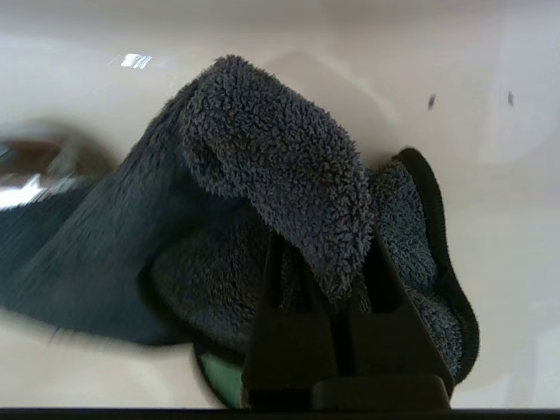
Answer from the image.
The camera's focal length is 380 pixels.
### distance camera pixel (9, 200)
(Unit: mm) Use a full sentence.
The estimated depth of pixel (9, 200) from the camera is 152 mm.

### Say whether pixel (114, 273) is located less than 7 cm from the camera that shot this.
No.

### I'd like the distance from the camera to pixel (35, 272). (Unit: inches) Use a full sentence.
Looking through the camera, pixel (35, 272) is about 5.9 in away.

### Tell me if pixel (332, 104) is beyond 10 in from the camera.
No.

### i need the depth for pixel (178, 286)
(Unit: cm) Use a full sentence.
In this image, the depth of pixel (178, 286) is roughly 12.9 cm.

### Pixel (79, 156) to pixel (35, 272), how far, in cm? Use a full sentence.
The distance from pixel (79, 156) to pixel (35, 272) is 5.3 cm.

